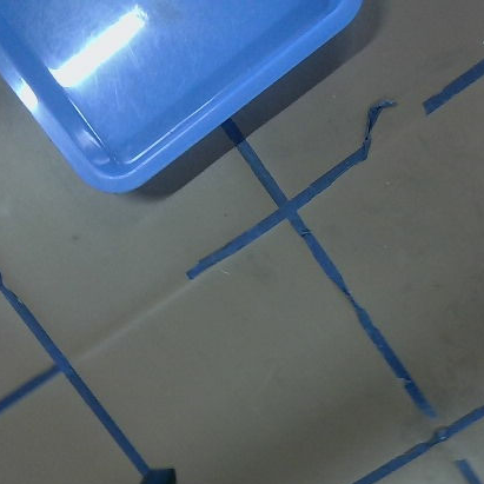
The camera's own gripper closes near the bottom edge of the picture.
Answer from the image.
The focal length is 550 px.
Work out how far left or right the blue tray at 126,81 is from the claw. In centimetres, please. Left 15.3 cm
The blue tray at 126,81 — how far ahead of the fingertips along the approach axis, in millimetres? 303 mm
